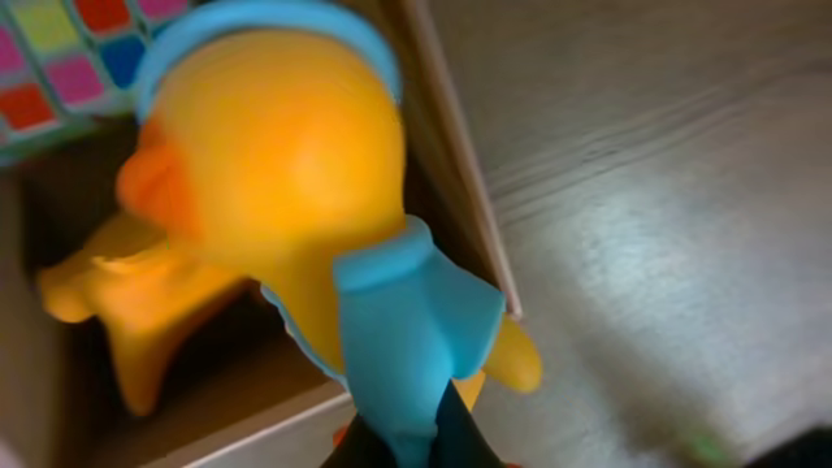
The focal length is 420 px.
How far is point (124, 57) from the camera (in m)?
0.151
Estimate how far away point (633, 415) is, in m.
0.323
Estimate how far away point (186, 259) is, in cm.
17.0
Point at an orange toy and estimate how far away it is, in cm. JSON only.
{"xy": [131, 281], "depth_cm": 16.5}
